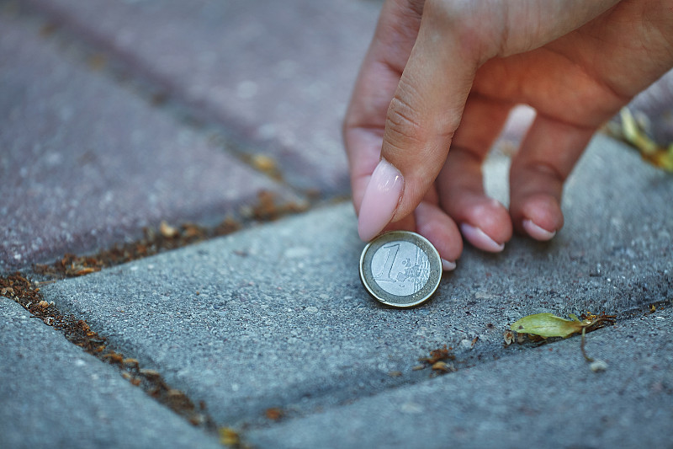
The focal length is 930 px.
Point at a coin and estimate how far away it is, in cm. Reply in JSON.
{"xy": [400, 269], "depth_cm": 26.6}
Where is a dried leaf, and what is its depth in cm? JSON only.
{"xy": [548, 325], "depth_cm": 24.6}
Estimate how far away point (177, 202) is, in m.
0.308
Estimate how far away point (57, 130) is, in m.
0.337
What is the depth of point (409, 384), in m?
0.232
